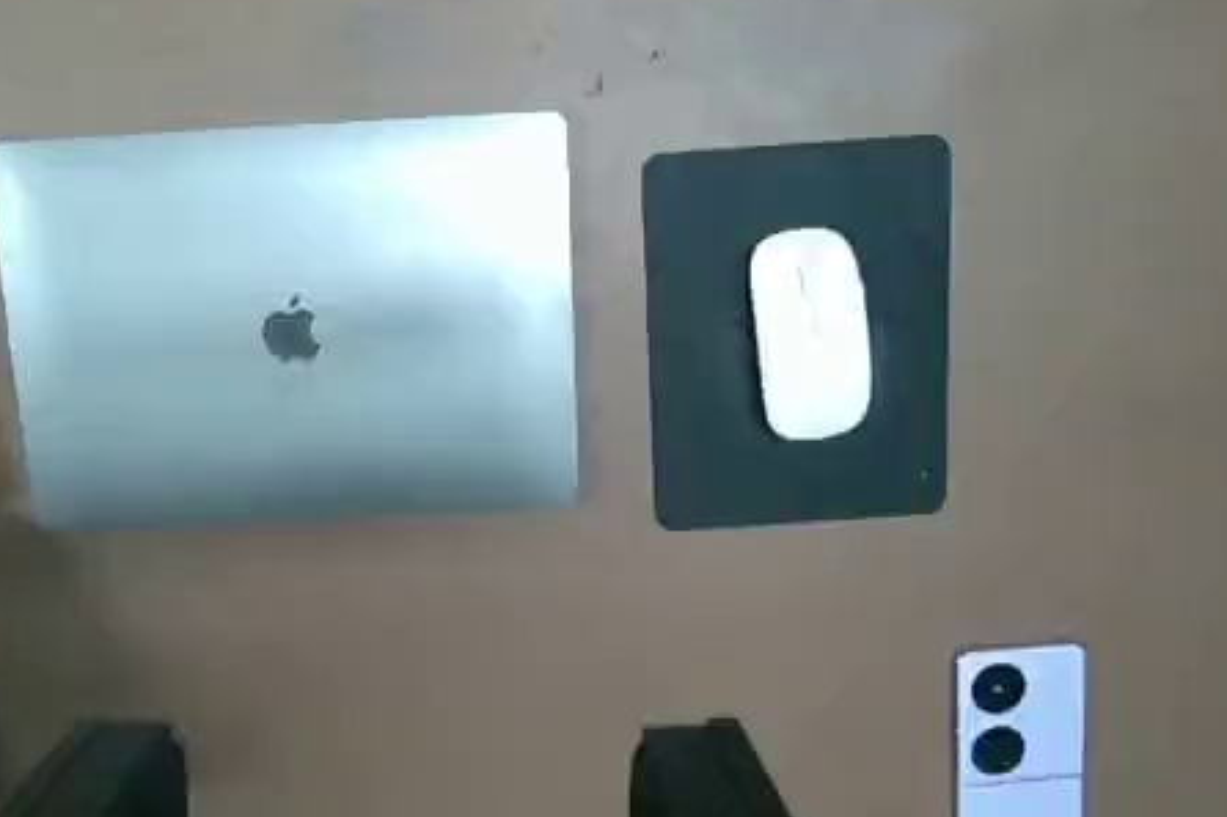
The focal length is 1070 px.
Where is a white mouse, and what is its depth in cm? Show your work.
Position in the image: (810, 303)
Opposite edges: (800, 228), (824, 439)
Size in the image = √((824 - 800)² + (439 - 228)²) = 212 px
Real size ≈ 11.3 cm
Distance = focal length × real size / size in the image = 1070 × 11.3 / 212 = 57.0 cm
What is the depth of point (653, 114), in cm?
55.6
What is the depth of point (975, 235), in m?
0.567
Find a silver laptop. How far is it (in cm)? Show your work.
Position in the image: (270, 323)
Opposite edges: (13, 339), (571, 309)
Size in the image = √((571 - 13)² + (339 - 309)²) = 559 px
Real size ≈ 30.3 cm
Distance = focal length × real size / size in the image = 1070 × 30.3 / 559 = 58.0 cm
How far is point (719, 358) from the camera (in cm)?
58.1
